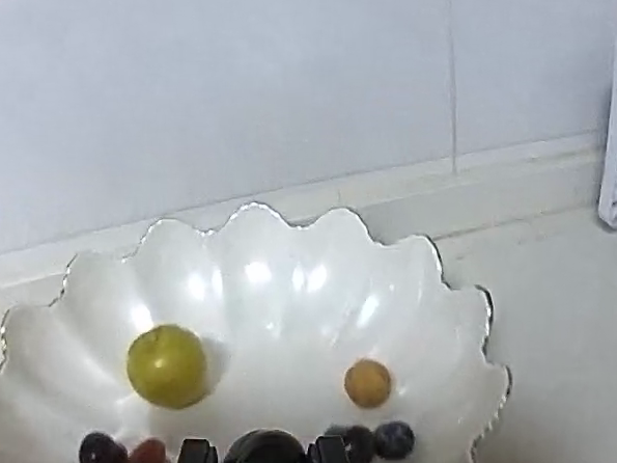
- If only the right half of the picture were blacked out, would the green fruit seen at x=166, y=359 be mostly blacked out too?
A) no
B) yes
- A
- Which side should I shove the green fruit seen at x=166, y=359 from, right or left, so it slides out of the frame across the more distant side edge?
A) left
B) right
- A
